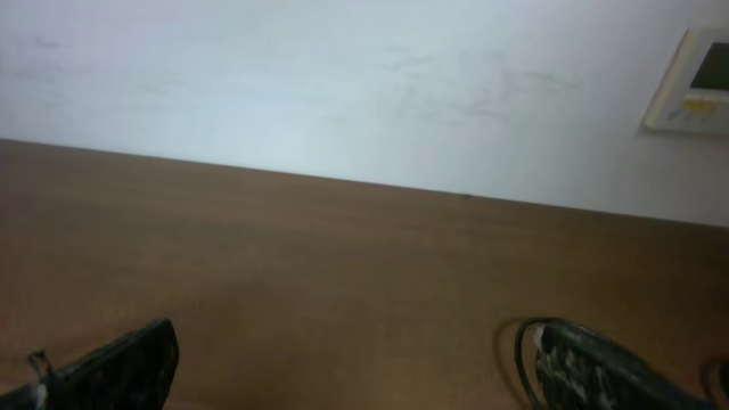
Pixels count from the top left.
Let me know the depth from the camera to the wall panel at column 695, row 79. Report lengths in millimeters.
~459 millimeters

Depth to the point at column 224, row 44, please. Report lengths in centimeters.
~52.0 centimeters

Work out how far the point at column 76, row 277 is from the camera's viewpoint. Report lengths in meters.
~0.382 meters

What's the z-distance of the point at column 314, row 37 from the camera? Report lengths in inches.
~19.6 inches

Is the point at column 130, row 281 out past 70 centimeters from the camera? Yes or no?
No

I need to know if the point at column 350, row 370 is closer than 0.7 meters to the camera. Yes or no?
Yes

